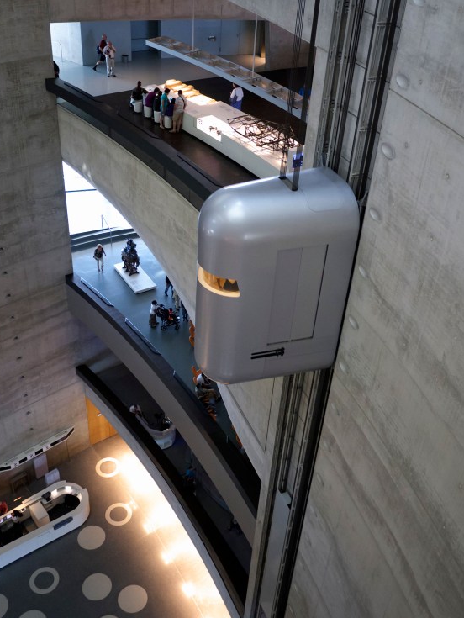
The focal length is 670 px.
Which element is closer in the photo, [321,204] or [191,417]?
[321,204]

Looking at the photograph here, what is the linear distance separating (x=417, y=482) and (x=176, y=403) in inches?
334

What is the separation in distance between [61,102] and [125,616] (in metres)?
12.2

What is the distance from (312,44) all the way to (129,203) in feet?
24.4

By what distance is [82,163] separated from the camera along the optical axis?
14822 millimetres

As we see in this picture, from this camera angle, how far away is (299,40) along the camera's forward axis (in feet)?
23.3

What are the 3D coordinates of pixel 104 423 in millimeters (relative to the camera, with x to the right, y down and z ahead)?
(-3941, 3529, 20908)

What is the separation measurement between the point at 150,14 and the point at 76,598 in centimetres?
1398

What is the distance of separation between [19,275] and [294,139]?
30.4ft

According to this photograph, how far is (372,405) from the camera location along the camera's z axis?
6984mm

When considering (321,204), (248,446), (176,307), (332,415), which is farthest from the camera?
(176,307)

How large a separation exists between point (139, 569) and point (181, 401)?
5.79 metres

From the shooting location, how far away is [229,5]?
15.3 meters

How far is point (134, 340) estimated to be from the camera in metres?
15.6

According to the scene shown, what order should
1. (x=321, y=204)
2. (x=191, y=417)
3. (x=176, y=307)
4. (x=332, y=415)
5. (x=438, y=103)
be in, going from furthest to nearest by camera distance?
(x=176, y=307) → (x=191, y=417) → (x=332, y=415) → (x=321, y=204) → (x=438, y=103)

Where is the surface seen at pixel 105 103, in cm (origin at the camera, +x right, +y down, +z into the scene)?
(-262, -427, 1375)

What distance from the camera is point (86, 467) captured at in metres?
20.3

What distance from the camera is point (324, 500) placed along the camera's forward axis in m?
8.70

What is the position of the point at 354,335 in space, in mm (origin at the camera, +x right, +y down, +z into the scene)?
(1279, 279, 7066)

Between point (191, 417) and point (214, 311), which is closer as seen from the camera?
point (214, 311)

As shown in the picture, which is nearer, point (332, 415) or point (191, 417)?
point (332, 415)

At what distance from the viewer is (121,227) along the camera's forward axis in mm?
19705

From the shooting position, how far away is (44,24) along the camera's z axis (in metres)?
13.7
